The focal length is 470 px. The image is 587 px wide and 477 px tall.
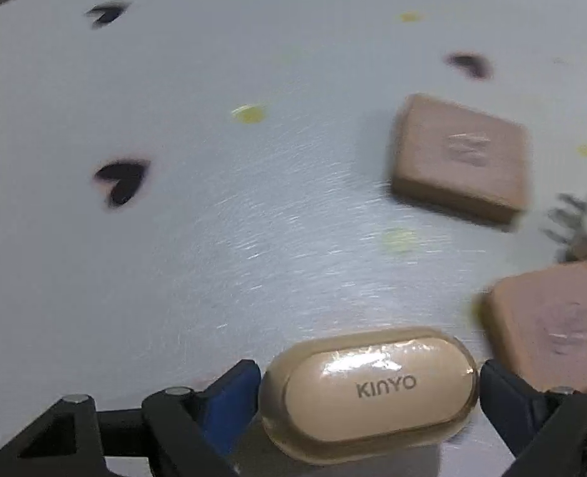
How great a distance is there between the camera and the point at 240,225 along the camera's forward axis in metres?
0.224

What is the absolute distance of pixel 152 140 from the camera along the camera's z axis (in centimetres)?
24.6

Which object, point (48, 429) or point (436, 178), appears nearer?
point (48, 429)

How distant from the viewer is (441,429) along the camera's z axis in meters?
0.130

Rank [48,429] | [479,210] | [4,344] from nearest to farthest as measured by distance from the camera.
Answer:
[48,429] < [4,344] < [479,210]

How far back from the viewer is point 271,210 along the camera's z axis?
0.228 meters

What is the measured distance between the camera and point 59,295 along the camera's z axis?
0.201 metres

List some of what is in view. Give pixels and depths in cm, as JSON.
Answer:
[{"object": "white table", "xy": [185, 255], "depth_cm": 21.5}, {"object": "beige earbud case", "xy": [369, 395], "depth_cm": 13.2}]

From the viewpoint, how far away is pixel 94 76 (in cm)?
26.8

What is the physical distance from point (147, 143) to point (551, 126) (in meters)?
0.256

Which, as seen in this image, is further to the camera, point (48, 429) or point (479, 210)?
point (479, 210)

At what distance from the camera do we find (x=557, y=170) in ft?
0.840

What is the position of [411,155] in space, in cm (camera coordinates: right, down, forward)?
(6.0, -4.3, 23.1)

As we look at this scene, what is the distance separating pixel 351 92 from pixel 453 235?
0.108 m

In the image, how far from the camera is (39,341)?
0.190 metres

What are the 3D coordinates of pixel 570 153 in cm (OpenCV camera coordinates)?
(17.9, -5.8, 26.4)

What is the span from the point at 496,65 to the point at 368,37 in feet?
0.313

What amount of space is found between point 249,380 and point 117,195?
13.8cm
